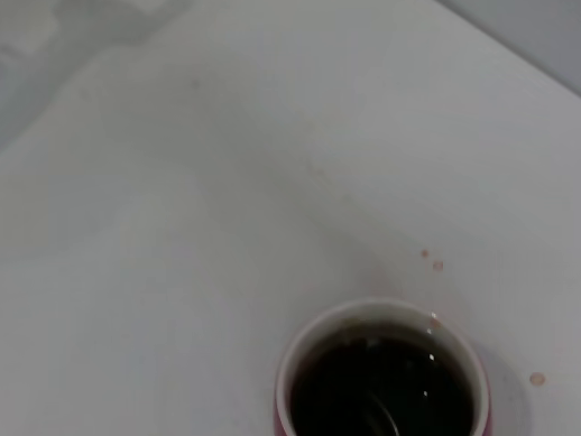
How much distance lies between the cup at (383, 408) and the spot at pixel (416, 333), point to point (centimeters)? Reply in plain English.
It's about 4.6 cm.
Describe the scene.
A cup with a pale rim and a reddish-pink outside, holding dark liquid, sits at the bottom of the view on a plain whitish surface. A few small reddish-brown droplets are to its right, and soft shadows fall across the surface. A grey area shows in the top right corner.
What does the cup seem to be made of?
Possibly glazed ceramic
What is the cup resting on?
A plain whitish surface
